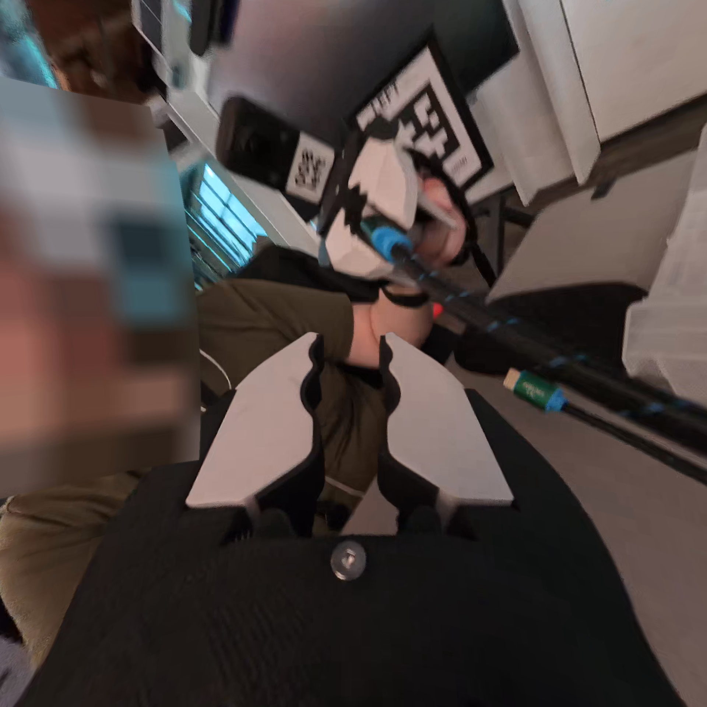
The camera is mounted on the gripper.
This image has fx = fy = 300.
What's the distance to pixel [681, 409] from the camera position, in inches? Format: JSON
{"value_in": 2.0}
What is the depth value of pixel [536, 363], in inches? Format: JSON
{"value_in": 11.5}
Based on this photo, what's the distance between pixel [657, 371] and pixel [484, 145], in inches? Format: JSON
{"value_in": 28.7}
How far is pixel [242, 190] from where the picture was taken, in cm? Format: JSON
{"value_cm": 377.3}
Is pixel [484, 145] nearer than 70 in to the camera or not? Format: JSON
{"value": true}
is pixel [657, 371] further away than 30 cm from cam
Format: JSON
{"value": false}
